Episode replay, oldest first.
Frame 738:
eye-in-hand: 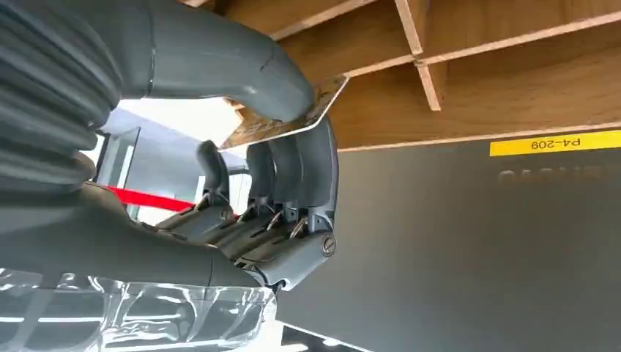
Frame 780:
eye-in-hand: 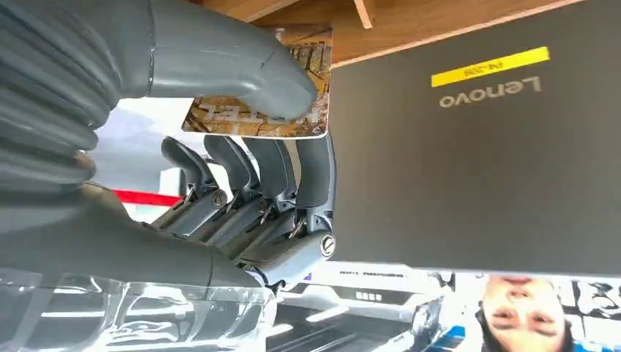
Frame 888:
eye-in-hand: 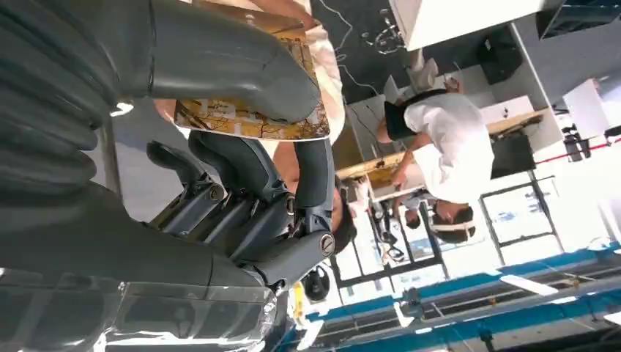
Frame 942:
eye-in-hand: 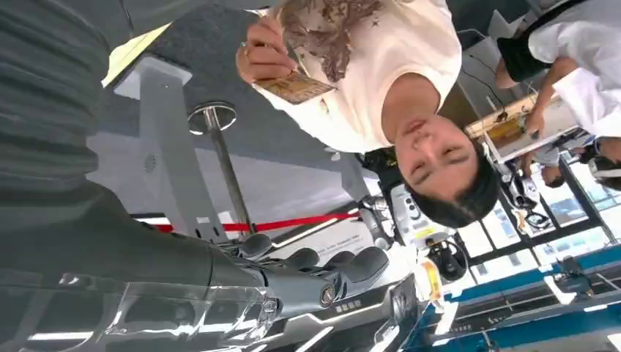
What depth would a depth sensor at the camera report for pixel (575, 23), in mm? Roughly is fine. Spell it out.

One thousand three hundred seventy-eight millimetres.

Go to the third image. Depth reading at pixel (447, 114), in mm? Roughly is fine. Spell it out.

One thousand seven hundred fifty-seven millimetres.

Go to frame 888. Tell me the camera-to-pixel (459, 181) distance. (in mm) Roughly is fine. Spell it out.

One thousand six hundred eighty-five millimetres.

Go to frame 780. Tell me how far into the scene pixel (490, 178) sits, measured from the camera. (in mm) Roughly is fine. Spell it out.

One hundred seventy-seven millimetres.

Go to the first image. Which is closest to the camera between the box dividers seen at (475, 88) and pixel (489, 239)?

The box dividers seen at (475, 88).

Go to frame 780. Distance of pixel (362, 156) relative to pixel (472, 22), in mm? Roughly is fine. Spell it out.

One hundred fifteen millimetres.

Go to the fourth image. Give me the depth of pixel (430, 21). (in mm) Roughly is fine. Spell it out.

Seven hundred thirty-one millimetres.

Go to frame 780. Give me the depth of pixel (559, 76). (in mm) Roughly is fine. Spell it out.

One hundred eighty-one millimetres.

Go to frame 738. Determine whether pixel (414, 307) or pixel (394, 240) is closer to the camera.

Pixel (414, 307).

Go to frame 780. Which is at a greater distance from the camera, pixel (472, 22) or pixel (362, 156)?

Pixel (362, 156).

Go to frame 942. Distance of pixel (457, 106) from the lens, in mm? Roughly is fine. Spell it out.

Two thousand four hundred twenty-four millimetres.

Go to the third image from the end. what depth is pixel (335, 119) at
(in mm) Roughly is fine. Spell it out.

Two hundred fifty-seven millimetres.

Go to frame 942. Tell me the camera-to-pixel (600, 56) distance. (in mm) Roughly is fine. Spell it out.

One thousand three hundred thirteen millimetres.

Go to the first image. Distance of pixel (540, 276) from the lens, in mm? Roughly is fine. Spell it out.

One hundred forty-eight millimetres.

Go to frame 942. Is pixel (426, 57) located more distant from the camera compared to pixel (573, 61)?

Nope.

